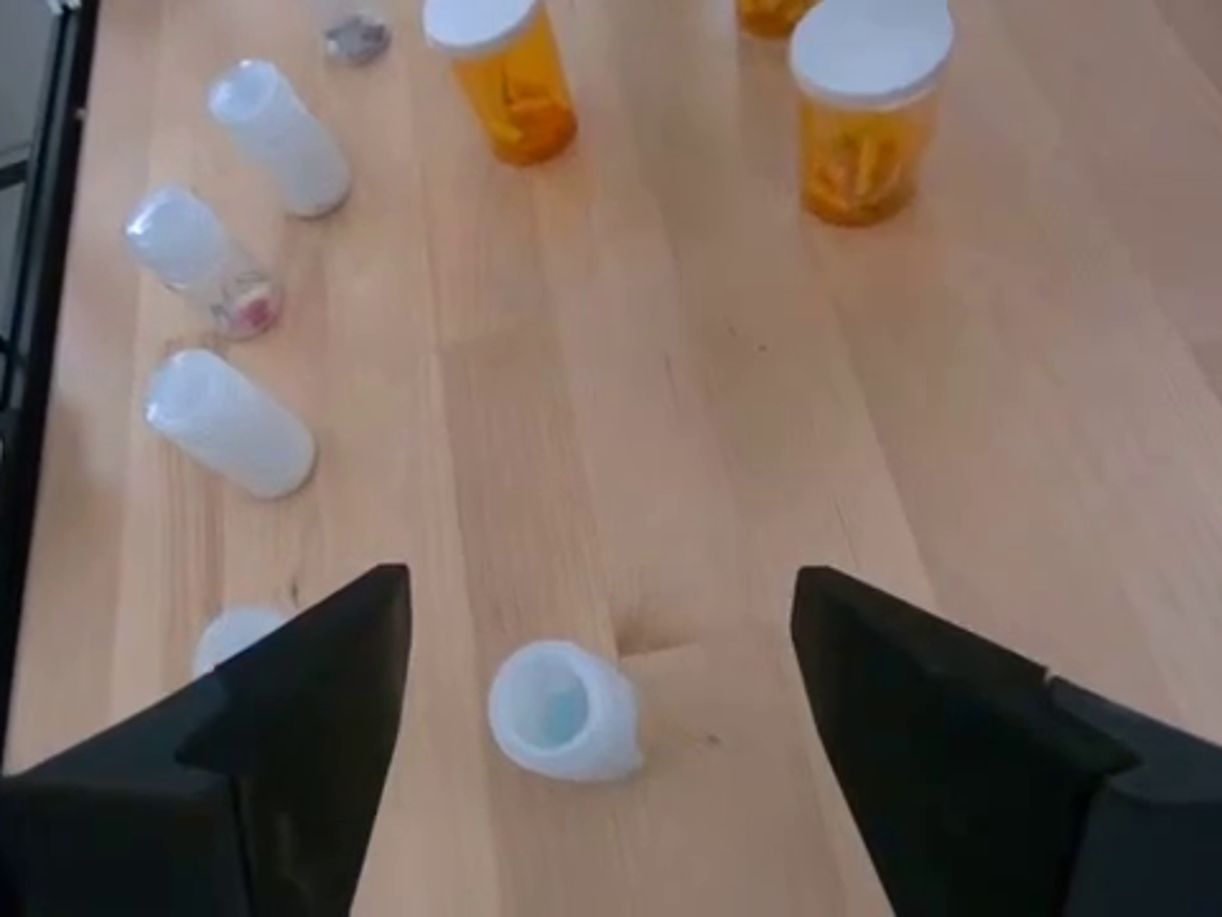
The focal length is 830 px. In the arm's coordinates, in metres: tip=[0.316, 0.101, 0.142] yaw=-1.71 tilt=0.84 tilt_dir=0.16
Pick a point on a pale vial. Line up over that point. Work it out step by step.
Pale vial: pixel (561, 709)
Where the gripper would land: (734, 732)
Gap right in the image ≈ -0.036 m
Gap up in the image ≈ 0.000 m
Image right, in the arm's axes = (cos(yaw), sin(yaw)) = (cos(-1.71), sin(-1.71)) = (-0.139, -0.990)
Image up, in the arm's axes = (-sin(yaw), cos(yaw)) = (0.990, -0.139)
Move = gap right × image right + gap up × image up = -0.036 × (-0.139, -0.990) + 0.000 × (0.990, -0.139) = (0.005, 0.036) m
Target = tip + move = (0.316, 0.101) + (0.005, 0.036) = (0.321, 0.137) m
Distance to move = √(0.005² + 0.036²) = 0.036 m
Lined up already (within 0.02 m)? 0.036 ≥ 0.02, so no
